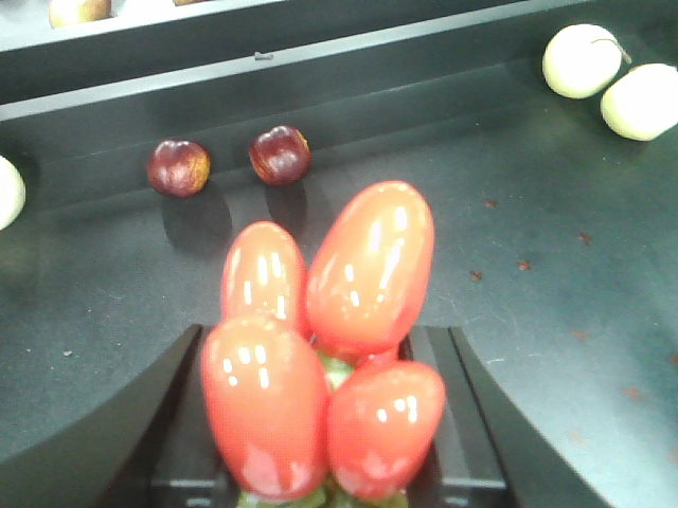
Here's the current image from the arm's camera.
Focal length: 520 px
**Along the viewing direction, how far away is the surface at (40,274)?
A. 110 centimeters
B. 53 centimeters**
B.

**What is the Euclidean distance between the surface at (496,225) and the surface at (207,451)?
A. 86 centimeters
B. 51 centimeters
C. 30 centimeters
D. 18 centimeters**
B.

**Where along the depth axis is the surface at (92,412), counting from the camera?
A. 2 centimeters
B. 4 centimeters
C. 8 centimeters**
C.

